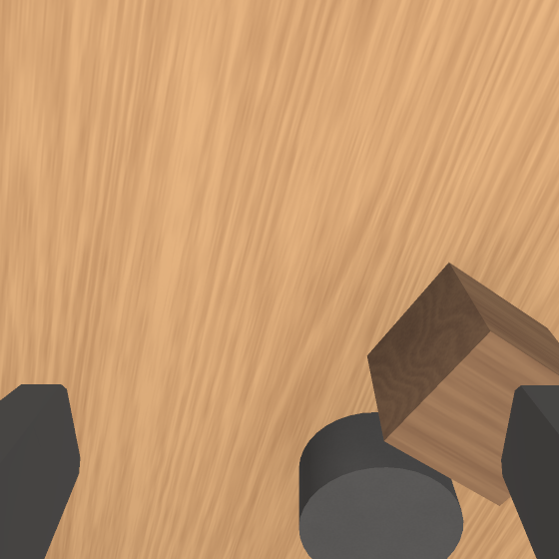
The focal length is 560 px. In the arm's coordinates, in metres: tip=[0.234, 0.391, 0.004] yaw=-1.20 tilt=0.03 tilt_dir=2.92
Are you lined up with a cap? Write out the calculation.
Cap: pixel (372, 497)
Going straight down, the gripper lands at: (293, 228)
Offset right in the image ≈ 0.027 m
Offset up in the image ≈ -0.086 m
Image right, in the arm's axes = (cos(yaw), sin(yaw)) = (cos(-1.20), sin(-1.20)) = (0.362, -0.932)
Image up, in the arm's axes = (-sin(yaw), cos(yaw)) = (0.932, 0.362)
Move = offset right × image right + offset up × image up = 0.027 × (0.362, -0.932) + (-0.086) × (0.932, 0.362) = (-0.070, -0.056) m
Goal = tip + move = (0.234, 0.391) + (-0.070, -0.056) = (0.164, 0.335) m
Length of the move = √((-0.070)² + (-0.056)²) = 0.090 m
Lined up (within 0.02 m)? 0.090 ≥ 0.02, so no
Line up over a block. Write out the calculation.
Block: pixel (458, 378)
Going straight down, the gripper lands at: (293, 228)
Offset right in the image ≈ 0.044 m
Offset up in the image ≈ -0.027 m
Image right, in the arm's axes = (cos(yaw), sin(yaw)) = (cos(-1.20), sin(-1.20)) = (0.362, -0.932)
Image up, in the arm's axes = (-sin(yaw), cos(yaw)) = (0.932, 0.362)
Move = offset right × image right + offset up × image up = 0.044 × (0.362, -0.932) + (-0.027) × (0.932, 0.362) = (-0.009, -0.051) m
Goal = tip + move = (0.234, 0.391) + (-0.009, -0.051) = (0.225, 0.340) m
Length of the move = √((-0.009)² + (-0.051)²) = 0.052 m
Lined up before the move (within 0.02 m)? 0.052 ≥ 0.02, so no
